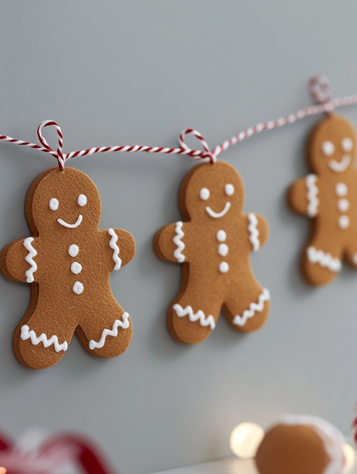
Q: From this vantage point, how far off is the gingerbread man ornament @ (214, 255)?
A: Around 41.3 centimetres
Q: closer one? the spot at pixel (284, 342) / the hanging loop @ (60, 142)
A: The hanging loop @ (60, 142)
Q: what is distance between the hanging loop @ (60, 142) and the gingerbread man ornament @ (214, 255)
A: Around 10.3 centimetres
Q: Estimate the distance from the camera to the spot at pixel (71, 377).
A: Around 38.4 centimetres
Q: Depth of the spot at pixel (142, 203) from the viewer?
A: Around 40.4 centimetres
